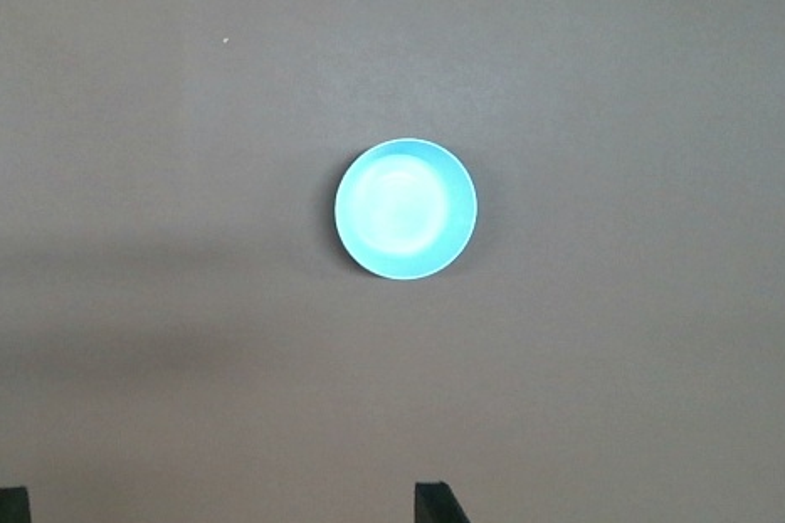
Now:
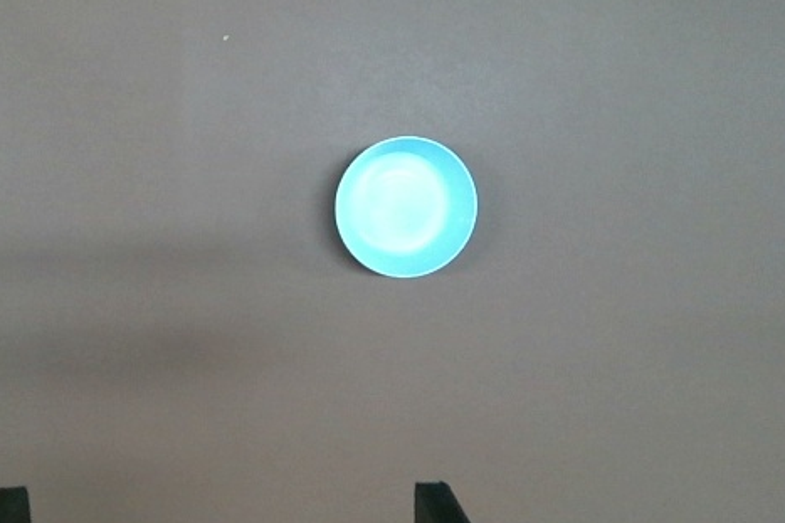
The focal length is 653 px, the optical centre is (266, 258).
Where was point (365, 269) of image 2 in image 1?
[365, 271]
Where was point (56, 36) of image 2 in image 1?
[56, 38]
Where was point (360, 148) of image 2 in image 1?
[360, 150]
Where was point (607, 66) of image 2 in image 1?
[606, 68]
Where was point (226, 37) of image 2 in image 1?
[225, 39]
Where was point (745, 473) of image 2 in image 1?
[744, 474]
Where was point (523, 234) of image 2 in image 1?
[522, 236]
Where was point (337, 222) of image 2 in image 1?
[336, 225]
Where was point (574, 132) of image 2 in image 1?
[573, 133]
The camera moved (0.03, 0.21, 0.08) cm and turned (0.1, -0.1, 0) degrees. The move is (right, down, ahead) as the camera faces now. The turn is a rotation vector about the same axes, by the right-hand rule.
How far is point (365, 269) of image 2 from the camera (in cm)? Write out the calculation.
Same point in image 1: (365, 271)
Lens distortion: small
With the camera's turn undone = (365, 271) rotated by (-0.1, 0.1, 0) degrees = (366, 272)
Parallax in y = 272 − 269 = 3 px, too small to triangulate
Depth ≈ 60.4 cm
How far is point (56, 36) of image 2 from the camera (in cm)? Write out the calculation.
Same point in image 1: (56, 38)
Lens distortion: small
With the camera's turn undone = (56, 38) rotated by (-0.1, 0.1, 0) degrees = (57, 39)
Parallax in y = 39 − 36 = 3 px, too small to triangulate
Depth ≈ 58.0 cm
